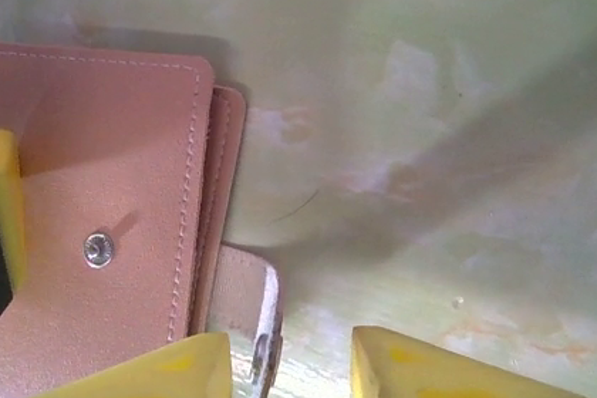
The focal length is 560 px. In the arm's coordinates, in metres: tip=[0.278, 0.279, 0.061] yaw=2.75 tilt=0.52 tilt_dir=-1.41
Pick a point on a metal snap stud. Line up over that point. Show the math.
Metal snap stud: at (100, 245)
Going straight down, the gripper lands at: (344, 282)
Gap right in the picture ≈ -0.064 m
Gap up in the picture ≈ 0.009 m
Picture right, in the arm's axes = (cos(yaw), sin(yaw)) = (cos(2.75), sin(2.75)) = (-0.924, 0.382)
Picture up, in the arm's axes = (-sin(yaw), cos(yaw)) = (-0.382, -0.924)
Move = gap right × picture right + gap up × picture up = -0.064 × (-0.924, 0.382) + 0.009 × (-0.382, -0.924) = (0.056, -0.033) m
Target = tip + move = (0.278, 0.279) + (0.056, -0.033) = (0.334, 0.246) m
Length of the move = √(0.056² + (-0.033)²) = 0.065 m
Lined up before moving (within 0.02 m)? 0.065 ≥ 0.02, so no
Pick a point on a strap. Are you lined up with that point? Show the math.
Strap: at (245, 302)
Going straight down, the gripper lands at: (344, 282)
Gap right in the picture ≈ -0.026 m
Gap up in the picture ≈ -0.005 m
Picture right, in the arm's axes = (cos(yaw), sin(yaw)) = (cos(2.75), sin(2.75)) = (-0.924, 0.382)
Picture up, in the arm's axes = (-sin(yaw), cos(yaw)) = (-0.382, -0.924)
Move = gap right × picture right + gap up × picture up = -0.026 × (-0.924, 0.382) + (-0.005) × (-0.382, -0.924) = (0.026, -0.005) m
Target = tip + move = (0.278, 0.279) + (0.026, -0.005) = (0.304, 0.274) m
Length of the move = √(0.026² + (-0.005)²) = 0.026 m
Lined up (within 0.02 m)? 0.026 ≥ 0.02, so no
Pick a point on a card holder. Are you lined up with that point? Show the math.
Card holder: at (128, 137)
Going straight down, the gripper lands at: (344, 282)
Gap right in the picture ≈ -0.055 m
Gap up in the picture ≈ 0.039 m
Picture right, in the arm's axes = (cos(yaw), sin(yaw)) = (cos(2.75), sin(2.75)) = (-0.924, 0.382)
Picture up, in the arm's axes = (-sin(yaw), cos(yaw)) = (-0.382, -0.924)
Move = gap right × picture right + gap up × picture up = -0.055 × (-0.924, 0.382) + 0.039 × (-0.382, -0.924) = (0.036, -0.057) m
Target = tip + move = (0.278, 0.279) + (0.036, -0.057) = (0.314, 0.222) m
Length of the move = √(0.036² + (-0.057)²) = 0.067 m
Lined up (within 0.02 m)? 0.067 ≥ 0.02, so no
